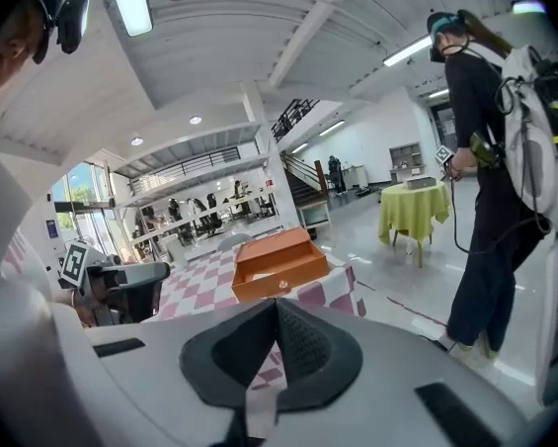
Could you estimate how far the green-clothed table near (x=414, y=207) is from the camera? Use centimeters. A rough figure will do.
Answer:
Depth: 95 centimeters.
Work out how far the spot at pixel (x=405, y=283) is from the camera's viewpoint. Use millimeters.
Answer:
1017 millimeters from the camera.
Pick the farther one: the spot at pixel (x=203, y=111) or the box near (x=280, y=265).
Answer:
the spot at pixel (x=203, y=111)
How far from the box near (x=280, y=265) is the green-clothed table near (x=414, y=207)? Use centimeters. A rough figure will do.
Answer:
About 120 centimeters apart.
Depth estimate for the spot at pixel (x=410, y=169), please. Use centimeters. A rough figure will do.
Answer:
I'd estimate 297 centimeters.
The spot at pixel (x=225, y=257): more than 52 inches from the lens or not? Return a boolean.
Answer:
false
